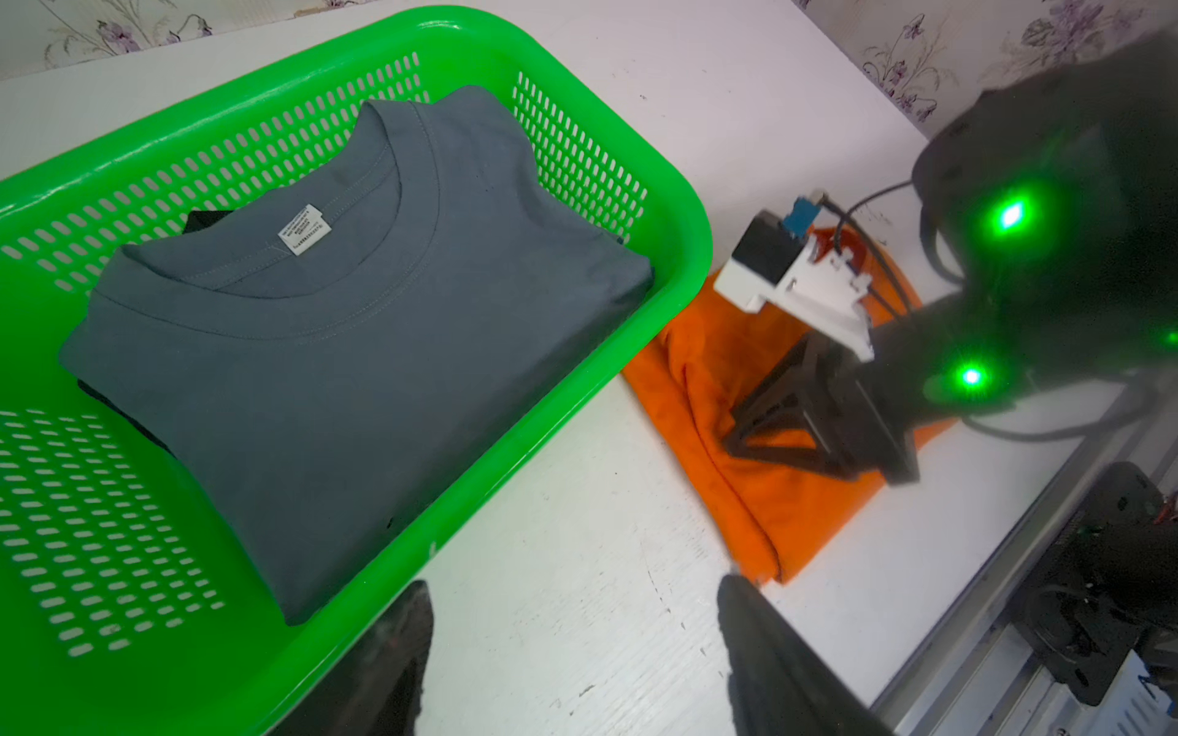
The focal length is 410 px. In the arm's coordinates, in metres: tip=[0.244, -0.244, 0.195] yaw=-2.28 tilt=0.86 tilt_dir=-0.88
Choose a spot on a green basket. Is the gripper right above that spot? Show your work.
Green basket: at (691, 237)
Going straight down, the gripper lands at: (524, 557)
Gap right in the picture ≈ 0.085 m
Gap up in the picture ≈ 0.172 m
Picture right, in the arm's axes = (cos(yaw), sin(yaw)) = (cos(-2.28), sin(-2.28)) = (-0.651, -0.759)
Picture up, in the arm's axes = (-sin(yaw), cos(yaw)) = (0.759, -0.651)
Move = gap right × picture right + gap up × picture up = 0.085 × (-0.651, -0.759) + 0.172 × (0.759, -0.651) = (0.075, -0.176) m
Target = tip + move = (0.244, -0.244) + (0.075, -0.176) = (0.319, -0.420) m
Length of the move = √(0.075² + (-0.176)²) = 0.191 m
Lined up (within 0.02 m)? 0.191 ≥ 0.02, so no
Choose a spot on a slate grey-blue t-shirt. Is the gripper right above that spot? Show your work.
Slate grey-blue t-shirt: at (350, 356)
Going straight down, the gripper lands at: (524, 557)
Gap right in the picture ≈ -0.113 m
Gap up in the picture ≈ 0.106 m
Picture right, in the arm's axes = (cos(yaw), sin(yaw)) = (cos(-2.28), sin(-2.28)) = (-0.651, -0.759)
Picture up, in the arm's axes = (-sin(yaw), cos(yaw)) = (0.759, -0.651)
Move = gap right × picture right + gap up × picture up = -0.113 × (-0.651, -0.759) + 0.106 × (0.759, -0.651) = (0.154, 0.017) m
Target = tip + move = (0.244, -0.244) + (0.154, 0.017) = (0.398, -0.227) m
Length of the move = √(0.154² + 0.017²) = 0.155 m
Lined up (within 0.02 m)? 0.155 ≥ 0.02, so no
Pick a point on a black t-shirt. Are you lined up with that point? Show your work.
Black t-shirt: at (201, 221)
Going straight down, the gripper lands at: (524, 557)
Gap right in the picture ≈ -0.206 m
Gap up in the picture ≈ 0.177 m
Picture right, in the arm's axes = (cos(yaw), sin(yaw)) = (cos(-2.28), sin(-2.28)) = (-0.651, -0.759)
Picture up, in the arm's axes = (-sin(yaw), cos(yaw)) = (0.759, -0.651)
Move = gap right × picture right + gap up × picture up = -0.206 × (-0.651, -0.759) + 0.177 × (0.759, -0.651) = (0.268, 0.041) m
Target = tip + move = (0.244, -0.244) + (0.268, 0.041) = (0.512, -0.203) m
Length of the move = √(0.268² + 0.041²) = 0.271 m
Lined up (within 0.02 m)? 0.271 ≥ 0.02, so no
